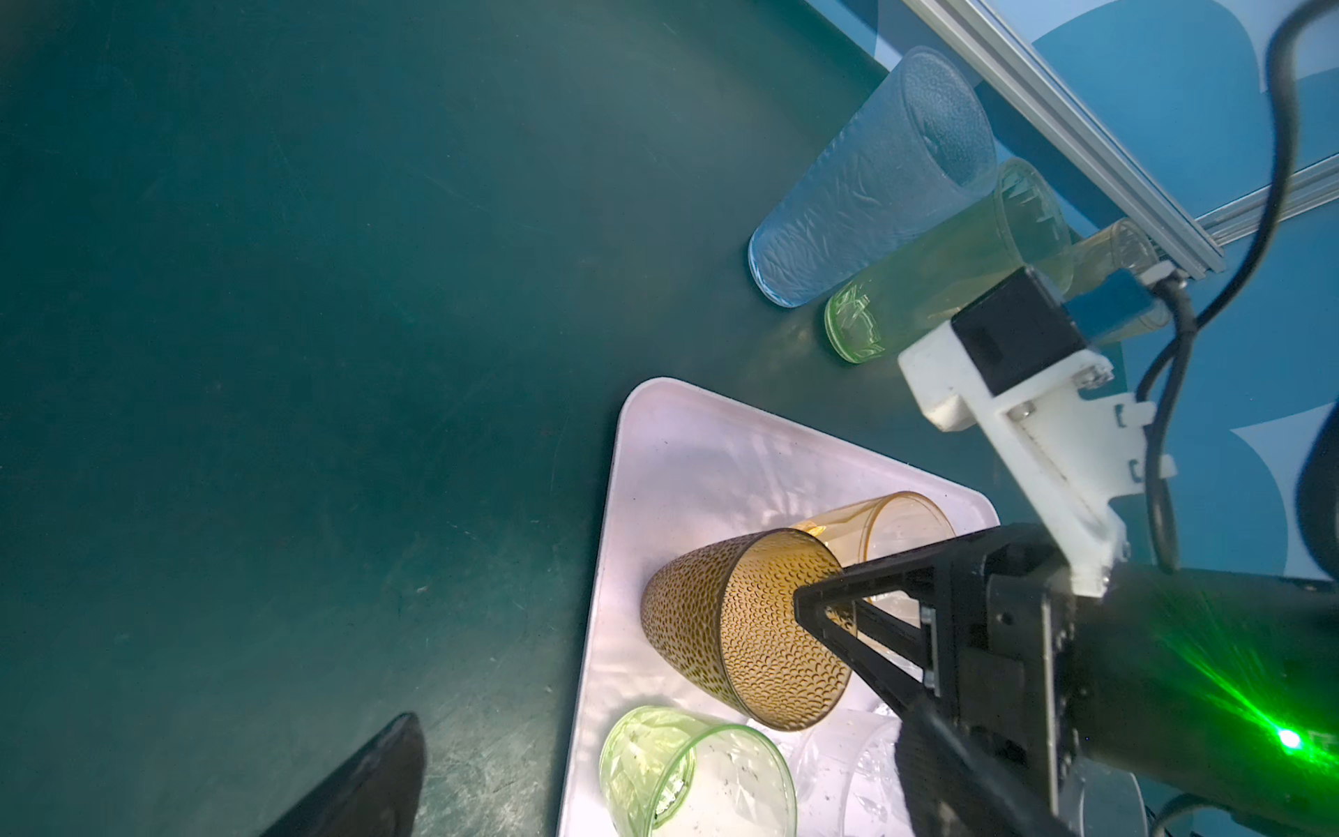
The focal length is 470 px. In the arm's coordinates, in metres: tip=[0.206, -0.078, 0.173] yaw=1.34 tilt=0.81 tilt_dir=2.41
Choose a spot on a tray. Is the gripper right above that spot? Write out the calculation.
Tray: at (718, 472)
Where the gripper would land: (508, 640)
Offset right in the picture ≈ 0.126 m
Offset up in the picture ≈ 0.090 m
Picture right, in the arm's axes = (cos(yaw), sin(yaw)) = (cos(1.34), sin(1.34)) = (0.229, 0.973)
Picture up, in the arm's axes = (-sin(yaw), cos(yaw)) = (-0.973, 0.229)
Move = offset right × picture right + offset up × picture up = 0.126 × (0.229, 0.973) + 0.090 × (-0.973, 0.229) = (-0.059, 0.143) m
Target = tip + move = (0.206, -0.078) + (-0.059, 0.143) = (0.147, 0.065) m
Distance to move = √((-0.059)² + 0.143²) = 0.155 m
Lined up (within 0.02 m)? 0.155 ≥ 0.02, so no
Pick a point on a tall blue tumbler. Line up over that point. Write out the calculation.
Tall blue tumbler: at (904, 169)
Where the gripper would land: (508, 640)
Offset right in the picture ≈ 0.163 m
Offset up in the picture ≈ 0.222 m
Picture right, in the arm's axes = (cos(yaw), sin(yaw)) = (cos(1.34), sin(1.34)) = (0.229, 0.973)
Picture up, in the arm's axes = (-sin(yaw), cos(yaw)) = (-0.973, 0.229)
Move = offset right × picture right + offset up × picture up = 0.163 × (0.229, 0.973) + 0.222 × (-0.973, 0.229) = (-0.179, 0.209) m
Target = tip + move = (0.206, -0.078) + (-0.179, 0.209) = (0.027, 0.131) m
Distance to move = √((-0.179)² + 0.209²) = 0.275 m
Lined up already (within 0.02 m)? 0.275 ≥ 0.02, so no
